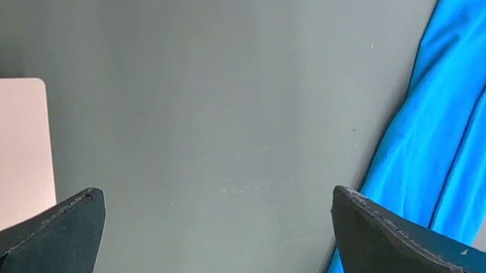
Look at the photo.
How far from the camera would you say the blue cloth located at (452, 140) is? It's roughly 42.7 centimeters from the lens.
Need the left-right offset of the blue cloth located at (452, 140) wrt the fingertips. That's 25.7 centimeters to the right.
